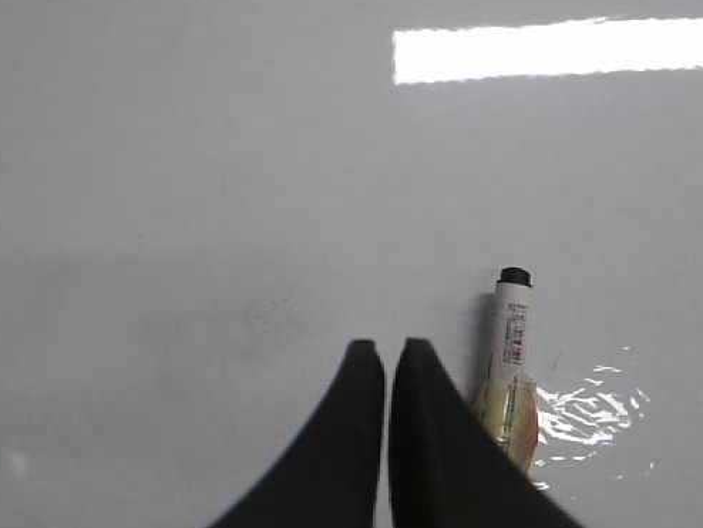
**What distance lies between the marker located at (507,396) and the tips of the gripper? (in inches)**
7.5

